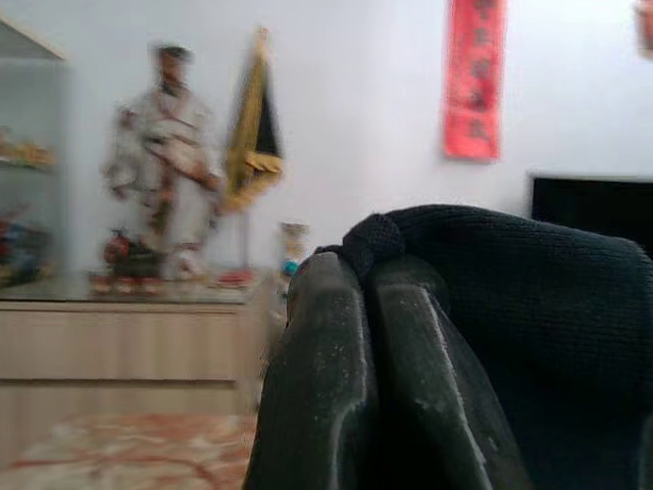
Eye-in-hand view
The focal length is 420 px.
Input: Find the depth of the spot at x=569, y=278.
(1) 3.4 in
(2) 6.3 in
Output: (1) 3.4 in
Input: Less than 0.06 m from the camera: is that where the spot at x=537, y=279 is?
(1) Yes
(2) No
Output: (2) No
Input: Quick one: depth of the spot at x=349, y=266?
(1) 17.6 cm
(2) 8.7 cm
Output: (2) 8.7 cm
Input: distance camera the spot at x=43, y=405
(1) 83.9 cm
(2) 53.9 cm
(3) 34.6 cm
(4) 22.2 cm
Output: (1) 83.9 cm
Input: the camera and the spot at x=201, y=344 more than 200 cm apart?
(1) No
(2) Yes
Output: (1) No
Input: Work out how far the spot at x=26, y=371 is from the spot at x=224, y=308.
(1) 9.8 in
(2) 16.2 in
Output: (2) 16.2 in
